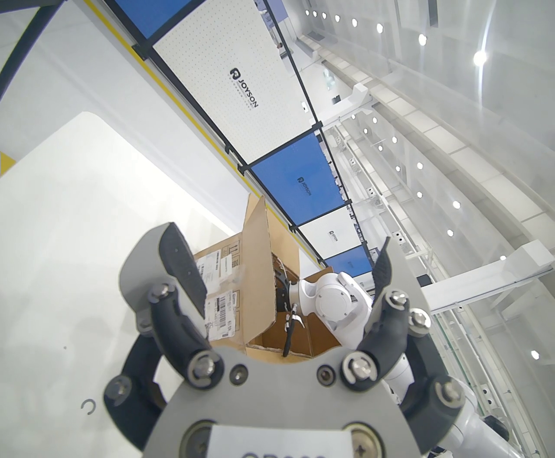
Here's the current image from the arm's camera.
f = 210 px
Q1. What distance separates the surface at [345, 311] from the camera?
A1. around 41.8 cm

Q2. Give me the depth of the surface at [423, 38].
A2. around 410.9 cm

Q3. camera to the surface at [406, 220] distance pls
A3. around 660.4 cm

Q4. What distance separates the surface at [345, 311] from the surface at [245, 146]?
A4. around 256.0 cm

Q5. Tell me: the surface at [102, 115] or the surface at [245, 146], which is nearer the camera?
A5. the surface at [102, 115]

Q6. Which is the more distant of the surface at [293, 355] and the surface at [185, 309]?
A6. the surface at [293, 355]

